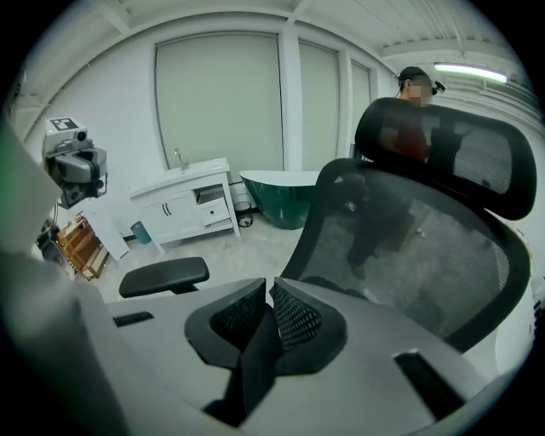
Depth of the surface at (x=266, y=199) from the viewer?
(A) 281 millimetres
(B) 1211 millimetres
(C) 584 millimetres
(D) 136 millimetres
B

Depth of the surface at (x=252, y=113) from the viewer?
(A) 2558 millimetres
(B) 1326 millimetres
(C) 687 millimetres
B

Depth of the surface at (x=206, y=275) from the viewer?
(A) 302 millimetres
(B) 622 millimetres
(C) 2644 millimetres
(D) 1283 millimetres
A

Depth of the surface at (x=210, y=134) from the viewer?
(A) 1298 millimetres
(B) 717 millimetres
A

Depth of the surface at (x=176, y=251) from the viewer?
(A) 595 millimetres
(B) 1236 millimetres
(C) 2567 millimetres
B

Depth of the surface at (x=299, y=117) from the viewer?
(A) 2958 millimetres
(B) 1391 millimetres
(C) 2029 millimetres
B

